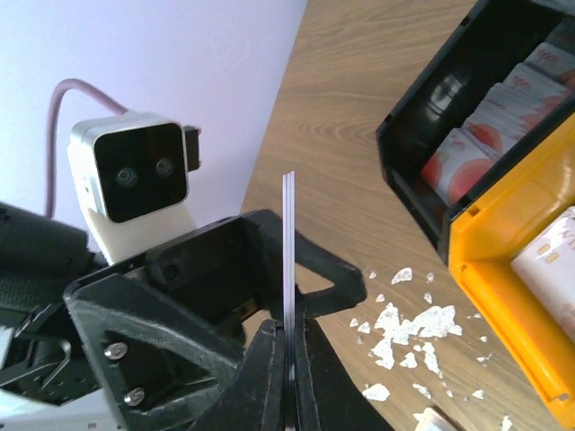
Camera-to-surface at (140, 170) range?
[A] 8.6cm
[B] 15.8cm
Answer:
[B]
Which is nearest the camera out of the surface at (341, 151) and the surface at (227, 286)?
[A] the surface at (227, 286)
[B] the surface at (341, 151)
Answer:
[A]
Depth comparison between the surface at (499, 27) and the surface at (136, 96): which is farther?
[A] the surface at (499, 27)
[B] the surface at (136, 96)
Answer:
[B]
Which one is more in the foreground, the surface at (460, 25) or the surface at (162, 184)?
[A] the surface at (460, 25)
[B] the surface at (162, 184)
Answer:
[B]
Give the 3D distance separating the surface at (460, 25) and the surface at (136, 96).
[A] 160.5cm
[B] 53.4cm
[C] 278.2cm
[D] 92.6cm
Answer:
[B]
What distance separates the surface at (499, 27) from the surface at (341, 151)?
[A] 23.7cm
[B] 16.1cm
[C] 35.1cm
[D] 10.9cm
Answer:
[A]
